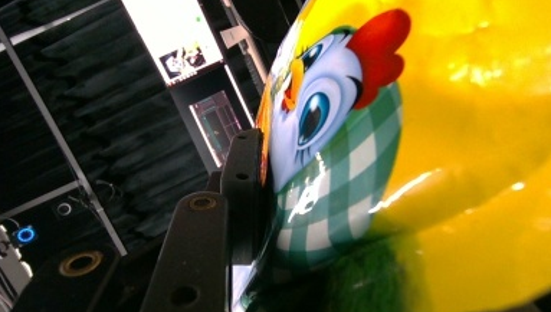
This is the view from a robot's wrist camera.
Between pixel column 64, row 232 and pixel column 183, row 216, the one that comes first in depth is pixel column 183, row 216.
Checking pixel column 157, row 42 against pixel column 59, row 132, the farther from the camera turns out to be pixel column 59, row 132.
From where the picture was taken, pixel column 10, row 214 is about 2.63 metres away.
The depth at pixel column 189, row 98 is 1.91 metres.
From where the picture was taken, pixel column 235, row 97 is about 1.88 metres away.
